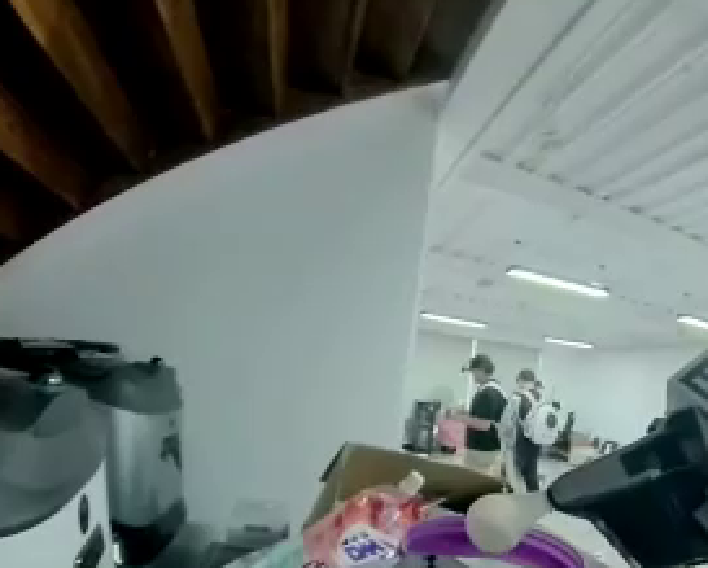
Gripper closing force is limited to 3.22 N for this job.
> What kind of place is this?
A large white-walled indoor workspace
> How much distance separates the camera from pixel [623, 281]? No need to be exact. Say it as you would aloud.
Twelve feet
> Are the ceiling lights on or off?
They look on
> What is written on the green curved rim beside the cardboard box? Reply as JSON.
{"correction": "the curved rim beside the cardboard box is purple, not green", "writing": "none visible"}
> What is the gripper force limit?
3.22 N
